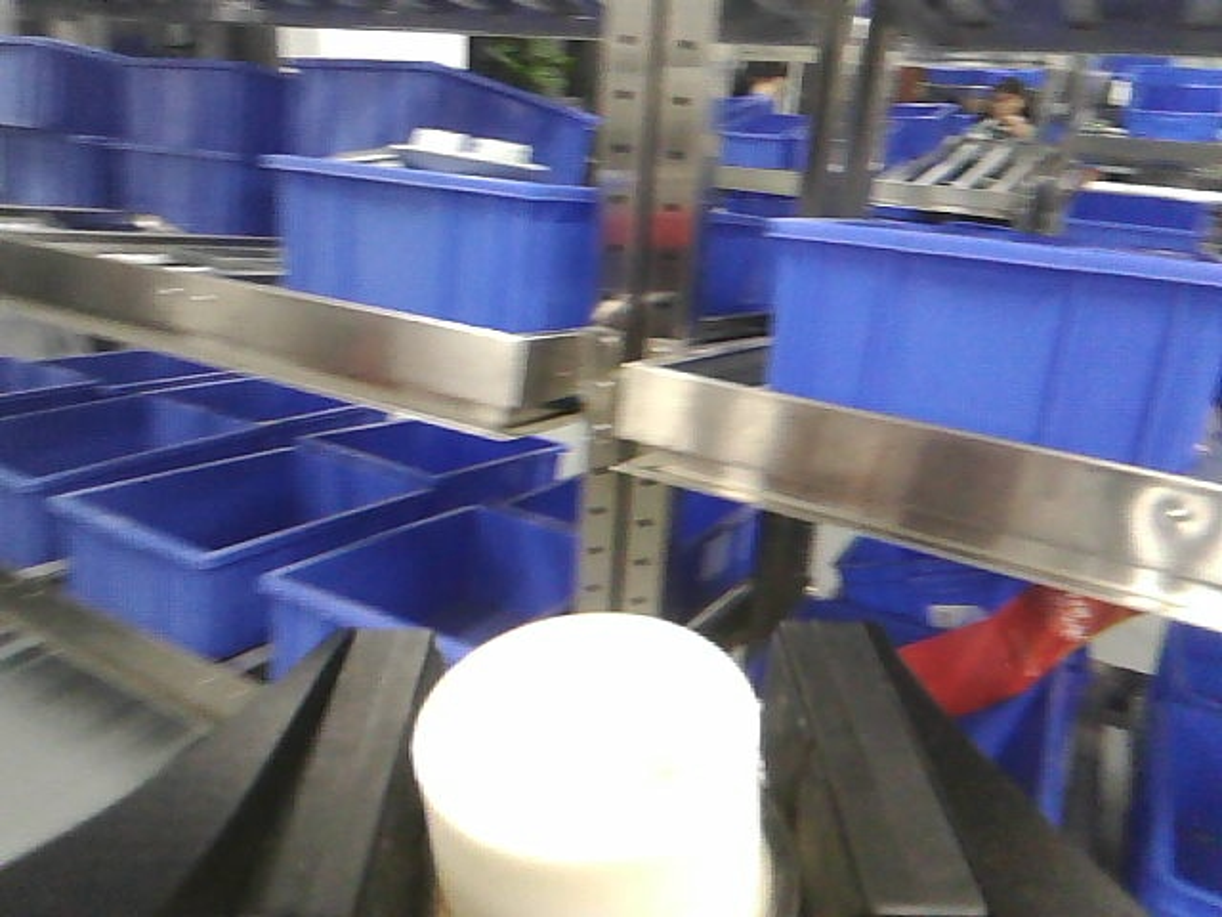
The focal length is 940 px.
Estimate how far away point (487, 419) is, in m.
0.999
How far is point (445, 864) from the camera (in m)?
0.089
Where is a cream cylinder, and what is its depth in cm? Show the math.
Location: (587, 746)
Edge pixels: (415, 766), (758, 766)
Apparent size = 758 - 415 = 343 px
Actual size: about 3.5 cm
Distance = focal length * actual size / apparent size = 940 * 3.5 / 343 = 9.6 cm
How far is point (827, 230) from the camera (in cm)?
80.6
